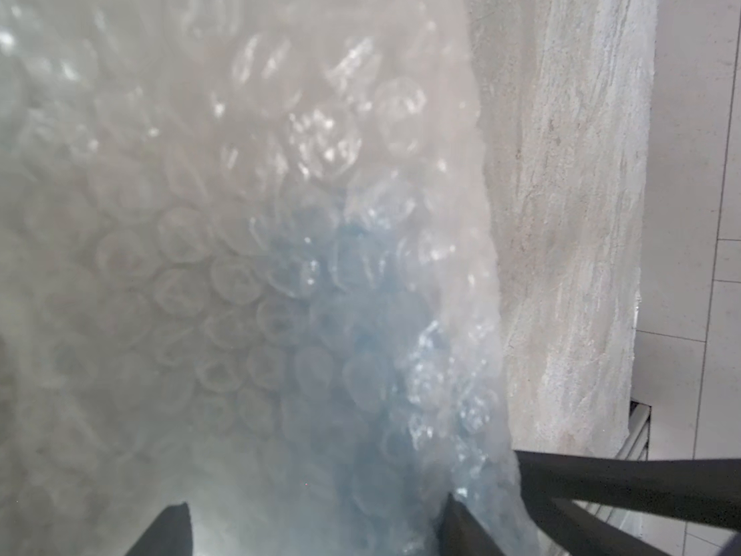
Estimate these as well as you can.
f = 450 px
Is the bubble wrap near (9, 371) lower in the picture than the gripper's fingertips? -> no
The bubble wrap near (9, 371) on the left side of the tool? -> yes
